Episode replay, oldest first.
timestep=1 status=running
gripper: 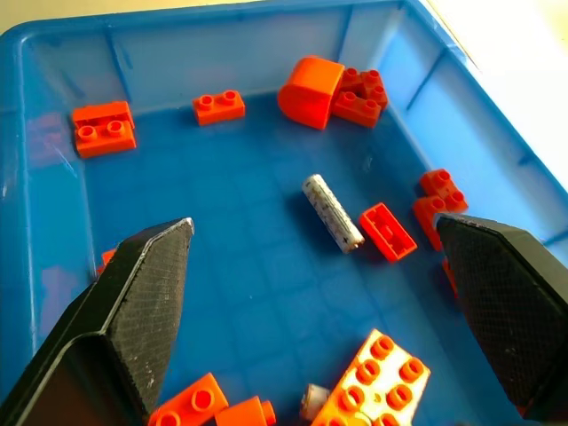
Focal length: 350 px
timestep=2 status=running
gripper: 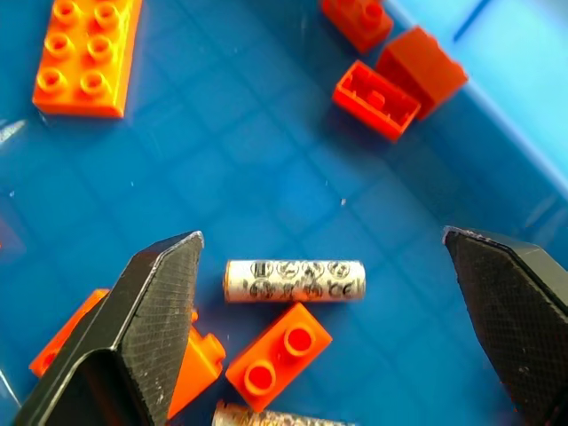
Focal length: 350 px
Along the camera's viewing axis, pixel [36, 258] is 123 mm out.
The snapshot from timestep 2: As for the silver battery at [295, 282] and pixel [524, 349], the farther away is the silver battery at [295, 282].
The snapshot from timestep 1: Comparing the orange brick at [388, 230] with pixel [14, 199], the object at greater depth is the orange brick at [388, 230].
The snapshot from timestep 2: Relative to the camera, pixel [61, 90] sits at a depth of 130 mm.
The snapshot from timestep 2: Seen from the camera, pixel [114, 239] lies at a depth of 127 mm.
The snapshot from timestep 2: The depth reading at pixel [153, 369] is 65 mm.
